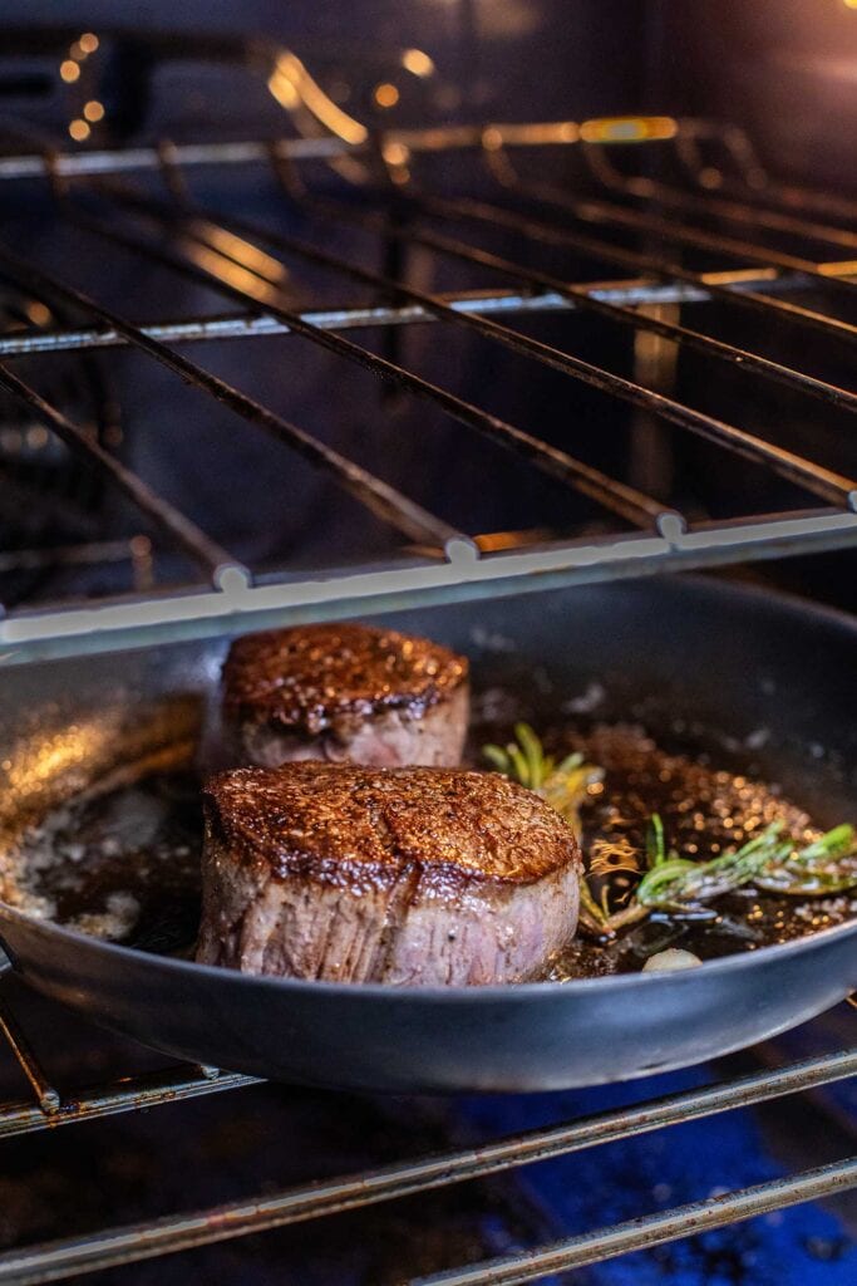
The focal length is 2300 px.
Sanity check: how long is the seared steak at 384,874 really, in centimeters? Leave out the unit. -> 8.7
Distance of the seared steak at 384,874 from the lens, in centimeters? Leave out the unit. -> 53.4
